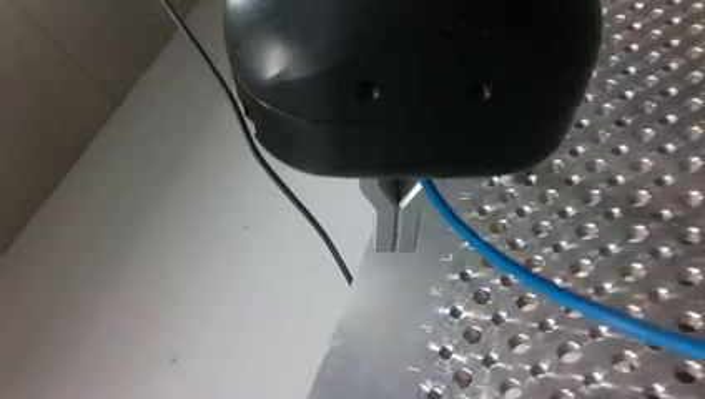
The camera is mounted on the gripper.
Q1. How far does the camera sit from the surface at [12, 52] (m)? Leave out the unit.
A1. 2.019

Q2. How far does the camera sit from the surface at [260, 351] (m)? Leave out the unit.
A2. 1.157

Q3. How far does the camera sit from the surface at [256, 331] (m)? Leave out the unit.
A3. 1.195

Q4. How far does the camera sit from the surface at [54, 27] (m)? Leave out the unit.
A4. 2.143

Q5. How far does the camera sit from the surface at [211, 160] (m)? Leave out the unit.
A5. 1.758

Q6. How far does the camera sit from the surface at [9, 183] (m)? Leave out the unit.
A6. 2.052

